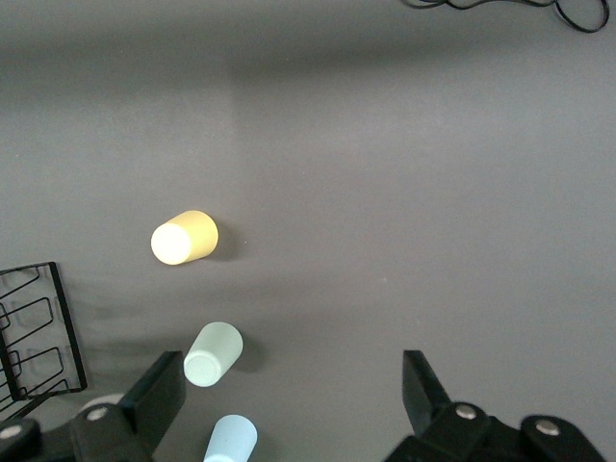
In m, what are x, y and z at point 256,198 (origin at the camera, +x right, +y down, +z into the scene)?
(-0.082, -0.051, 0.567)

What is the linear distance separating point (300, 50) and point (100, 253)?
17.56 inches

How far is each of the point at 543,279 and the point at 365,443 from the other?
0.39 meters

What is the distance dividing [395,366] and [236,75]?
20.03 inches

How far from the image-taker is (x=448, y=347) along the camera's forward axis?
1.916ft

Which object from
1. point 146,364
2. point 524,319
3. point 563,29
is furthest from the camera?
point 146,364

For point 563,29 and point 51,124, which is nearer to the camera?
point 563,29

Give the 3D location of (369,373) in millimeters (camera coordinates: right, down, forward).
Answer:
(95, 229, 601)

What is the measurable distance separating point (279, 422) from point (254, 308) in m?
0.20

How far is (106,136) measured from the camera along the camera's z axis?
569mm

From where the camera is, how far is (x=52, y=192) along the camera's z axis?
591 mm

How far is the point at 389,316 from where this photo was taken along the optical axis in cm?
58.3

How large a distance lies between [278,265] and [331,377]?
20.6cm

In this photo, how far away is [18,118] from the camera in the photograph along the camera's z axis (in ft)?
1.89

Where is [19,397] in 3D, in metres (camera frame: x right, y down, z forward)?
(-0.511, 0.291, 0.649)

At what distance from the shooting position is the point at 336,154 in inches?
21.57

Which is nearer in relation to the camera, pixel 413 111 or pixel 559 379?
pixel 413 111

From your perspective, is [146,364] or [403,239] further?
[146,364]

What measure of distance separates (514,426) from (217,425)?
48.9 cm

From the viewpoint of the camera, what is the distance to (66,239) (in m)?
0.60

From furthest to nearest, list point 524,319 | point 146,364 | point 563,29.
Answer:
1. point 146,364
2. point 524,319
3. point 563,29

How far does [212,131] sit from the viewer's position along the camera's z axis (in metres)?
0.56

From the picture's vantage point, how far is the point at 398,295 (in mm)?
576
